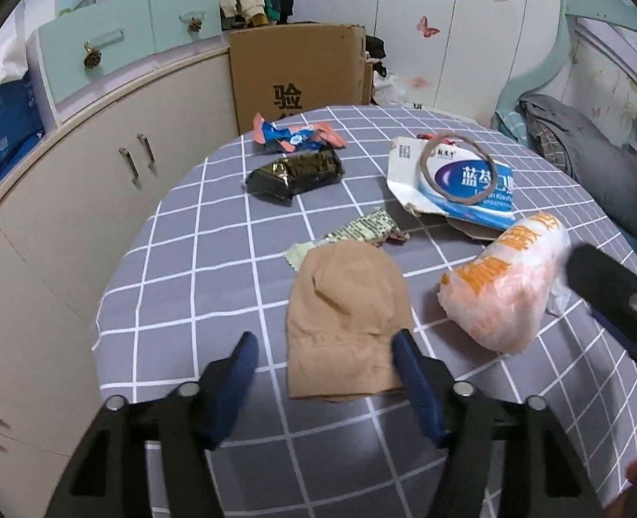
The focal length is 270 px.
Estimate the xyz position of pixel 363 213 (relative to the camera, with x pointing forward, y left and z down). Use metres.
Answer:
(0.184, -0.031, -0.032)

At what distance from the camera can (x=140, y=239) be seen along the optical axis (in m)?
0.171

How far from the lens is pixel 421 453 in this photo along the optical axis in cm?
8.8

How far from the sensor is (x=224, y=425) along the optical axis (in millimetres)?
66

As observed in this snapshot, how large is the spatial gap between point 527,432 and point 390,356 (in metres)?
0.070

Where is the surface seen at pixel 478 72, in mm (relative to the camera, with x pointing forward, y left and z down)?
(1029, -882, -1053)

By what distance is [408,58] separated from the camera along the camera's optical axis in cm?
111.1

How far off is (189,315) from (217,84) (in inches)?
36.80

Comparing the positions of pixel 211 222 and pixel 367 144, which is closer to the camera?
pixel 211 222

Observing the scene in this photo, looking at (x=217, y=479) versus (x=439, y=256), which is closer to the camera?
(x=217, y=479)

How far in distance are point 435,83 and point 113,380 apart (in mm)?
1695

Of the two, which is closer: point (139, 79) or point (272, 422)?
point (272, 422)

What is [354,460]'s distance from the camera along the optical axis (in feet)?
0.288

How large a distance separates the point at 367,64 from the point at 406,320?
1.278m

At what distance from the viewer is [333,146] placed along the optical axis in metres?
0.244

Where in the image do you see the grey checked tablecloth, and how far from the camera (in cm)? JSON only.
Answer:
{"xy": [192, 282], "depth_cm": 14.6}

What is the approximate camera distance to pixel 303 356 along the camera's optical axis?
113mm

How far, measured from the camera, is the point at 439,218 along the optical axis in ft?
0.599

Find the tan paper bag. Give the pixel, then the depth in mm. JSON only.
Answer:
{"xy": [347, 317], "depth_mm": 118}
